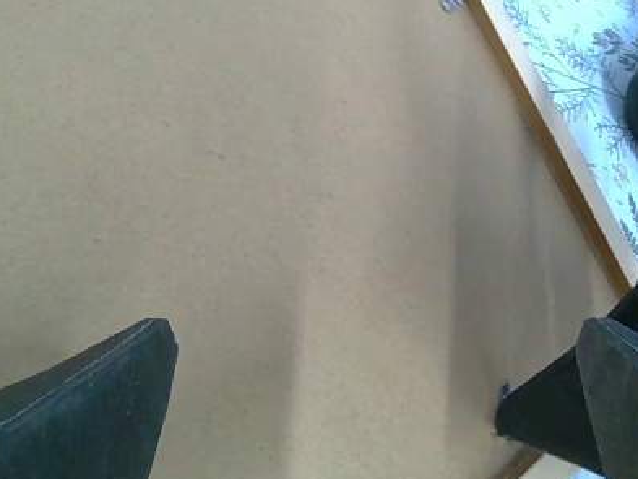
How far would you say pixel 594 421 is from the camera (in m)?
0.135

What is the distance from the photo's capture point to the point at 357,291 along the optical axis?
264mm

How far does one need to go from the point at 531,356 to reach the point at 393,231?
84mm

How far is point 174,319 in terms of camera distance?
0.744 ft

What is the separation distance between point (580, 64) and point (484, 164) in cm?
11.7

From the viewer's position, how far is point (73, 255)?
0.715 feet

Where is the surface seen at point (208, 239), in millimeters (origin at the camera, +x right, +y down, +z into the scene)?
(-36, 0, 241)

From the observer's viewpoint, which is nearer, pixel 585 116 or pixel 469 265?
pixel 469 265

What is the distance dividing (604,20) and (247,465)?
13.43 inches

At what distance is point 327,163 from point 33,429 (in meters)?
0.193

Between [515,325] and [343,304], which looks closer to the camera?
[343,304]

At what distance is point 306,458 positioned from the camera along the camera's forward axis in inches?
9.20

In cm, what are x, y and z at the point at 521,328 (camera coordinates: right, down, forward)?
(8.9, 3.9, 29.8)

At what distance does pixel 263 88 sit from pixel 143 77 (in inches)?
1.79

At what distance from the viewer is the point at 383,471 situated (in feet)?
0.808

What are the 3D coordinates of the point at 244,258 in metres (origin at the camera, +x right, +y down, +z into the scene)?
(-0.025, 0.007, 0.245)

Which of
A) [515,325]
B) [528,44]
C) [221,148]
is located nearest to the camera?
[221,148]

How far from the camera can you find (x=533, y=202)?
32.8 cm

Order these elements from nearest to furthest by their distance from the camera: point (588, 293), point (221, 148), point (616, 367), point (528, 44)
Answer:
point (616, 367)
point (221, 148)
point (588, 293)
point (528, 44)

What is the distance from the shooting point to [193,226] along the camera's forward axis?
0.240 m

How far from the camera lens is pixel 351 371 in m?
0.252

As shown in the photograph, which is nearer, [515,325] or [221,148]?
[221,148]

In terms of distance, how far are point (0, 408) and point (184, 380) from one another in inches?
4.98
